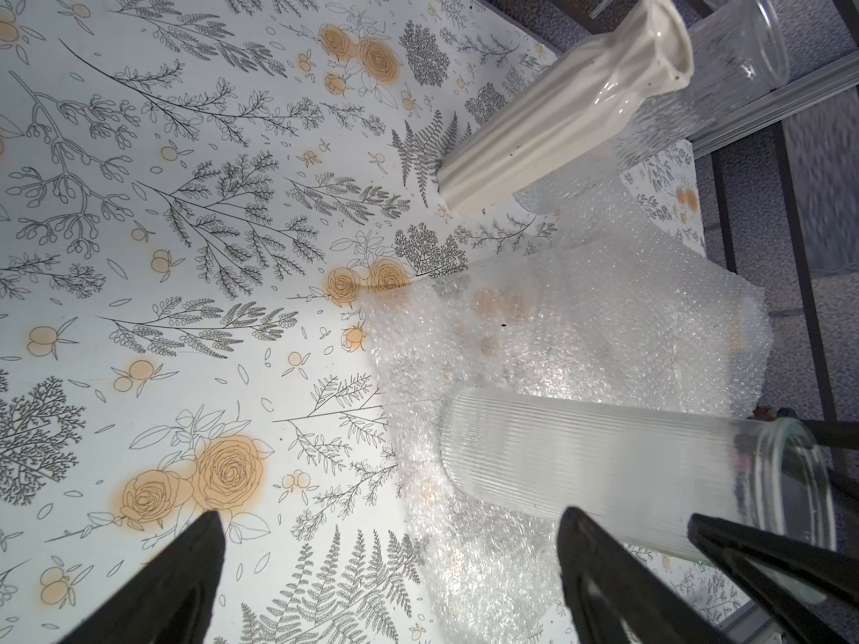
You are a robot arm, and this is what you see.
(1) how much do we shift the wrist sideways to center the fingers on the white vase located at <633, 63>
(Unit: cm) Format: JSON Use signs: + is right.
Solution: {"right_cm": 13.9}
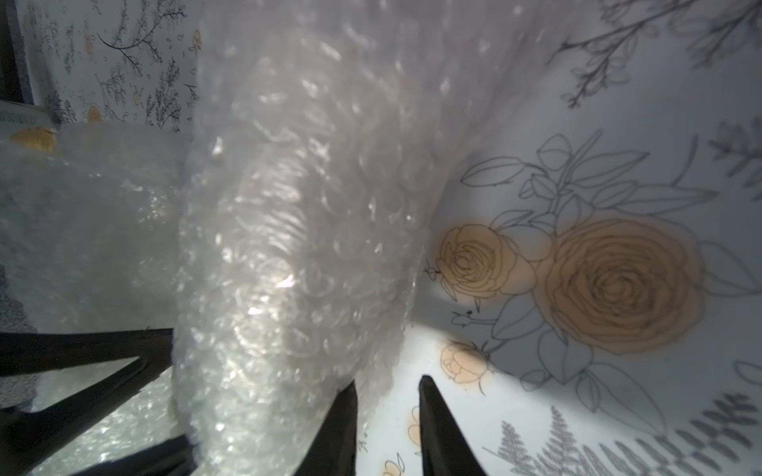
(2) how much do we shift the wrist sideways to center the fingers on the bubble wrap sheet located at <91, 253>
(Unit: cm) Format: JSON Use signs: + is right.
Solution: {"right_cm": -12.0}
